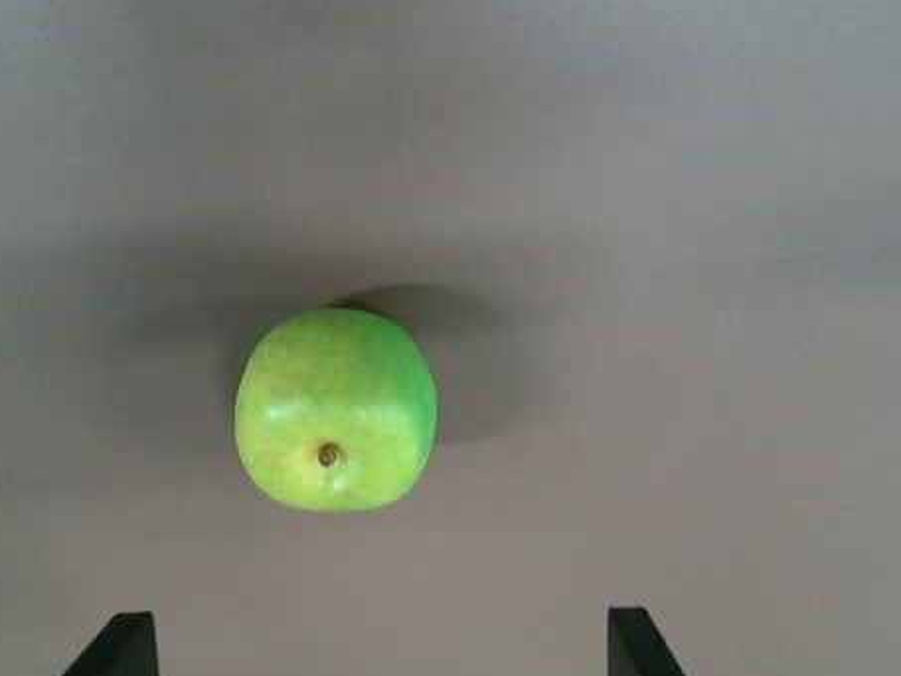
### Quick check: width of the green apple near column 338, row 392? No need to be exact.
Something like 8 cm.

